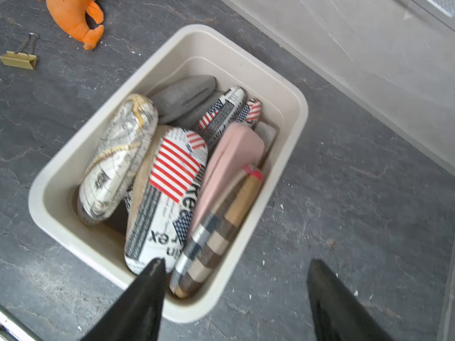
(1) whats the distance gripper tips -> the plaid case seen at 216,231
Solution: ~170 mm
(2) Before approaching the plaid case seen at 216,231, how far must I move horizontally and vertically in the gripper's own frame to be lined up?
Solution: 29 mm to the left, 114 mm down
